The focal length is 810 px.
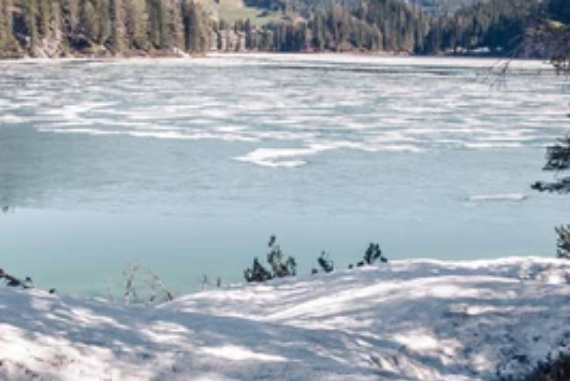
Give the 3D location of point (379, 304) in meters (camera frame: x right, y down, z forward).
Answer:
(1.51, 1.83, 12.90)

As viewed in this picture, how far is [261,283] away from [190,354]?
27.6ft

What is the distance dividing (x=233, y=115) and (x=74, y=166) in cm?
1732

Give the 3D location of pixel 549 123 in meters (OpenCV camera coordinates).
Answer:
(14.13, -3.52, 43.78)

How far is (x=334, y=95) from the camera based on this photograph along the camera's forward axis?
61.7m

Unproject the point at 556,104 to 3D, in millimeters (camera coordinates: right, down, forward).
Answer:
(17717, -5565, 53645)

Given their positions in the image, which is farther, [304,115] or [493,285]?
[304,115]

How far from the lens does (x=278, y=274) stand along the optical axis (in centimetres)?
1797

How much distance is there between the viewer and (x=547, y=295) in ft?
40.9

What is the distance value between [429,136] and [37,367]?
3416cm

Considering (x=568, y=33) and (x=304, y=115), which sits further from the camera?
(x=304, y=115)

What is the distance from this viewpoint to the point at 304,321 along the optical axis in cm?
1240

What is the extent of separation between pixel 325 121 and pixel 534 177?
1694 centimetres

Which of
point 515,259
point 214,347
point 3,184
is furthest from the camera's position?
point 3,184

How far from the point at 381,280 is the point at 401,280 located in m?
0.41

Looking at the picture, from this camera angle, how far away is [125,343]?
26.7 feet

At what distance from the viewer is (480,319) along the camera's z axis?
11.7 meters

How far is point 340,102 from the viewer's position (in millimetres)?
56439

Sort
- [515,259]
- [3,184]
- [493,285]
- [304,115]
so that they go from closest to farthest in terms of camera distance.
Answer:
[493,285] → [515,259] → [3,184] → [304,115]

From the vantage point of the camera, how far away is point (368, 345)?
1035cm

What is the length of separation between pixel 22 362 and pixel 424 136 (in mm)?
34116

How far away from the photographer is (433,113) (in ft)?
164

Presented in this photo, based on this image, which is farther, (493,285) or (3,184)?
(3,184)
